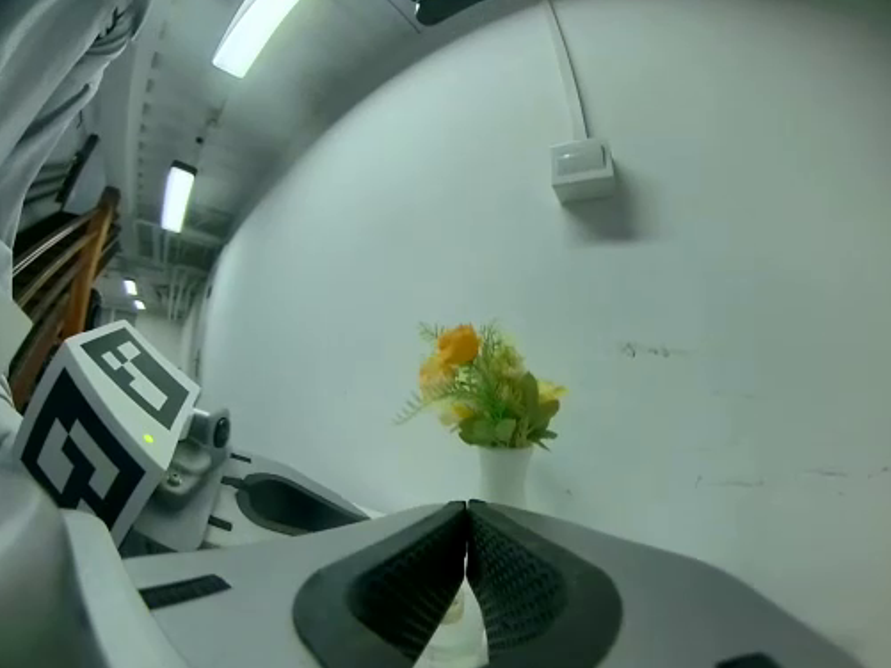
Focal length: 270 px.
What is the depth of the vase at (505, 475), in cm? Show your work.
Real span ≈ 4.2 cm
Edge pixels: (480, 474), (525, 477)
Span in the image = √((525 - 480)² + (477 - 474)²) = 45 px
Depth = focal length × real span / span in the image = 270 × 4.2 / 45 = 25.2 cm
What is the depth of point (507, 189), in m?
0.42
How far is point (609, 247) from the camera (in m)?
0.33
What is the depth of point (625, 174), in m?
0.32
